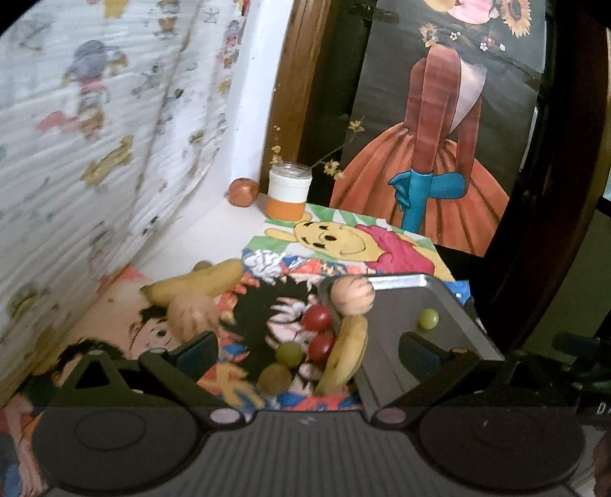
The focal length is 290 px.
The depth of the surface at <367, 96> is 690 mm.
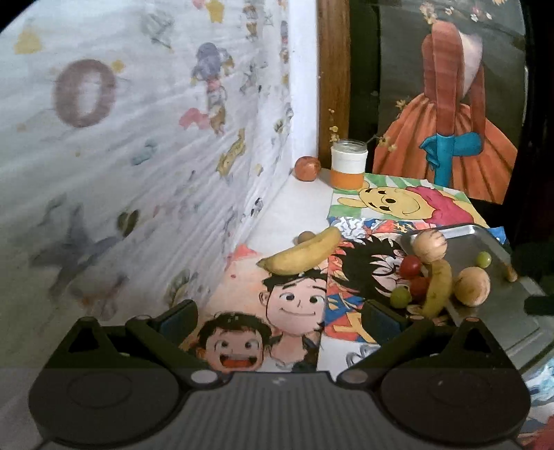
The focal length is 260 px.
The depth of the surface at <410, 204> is 514 mm.
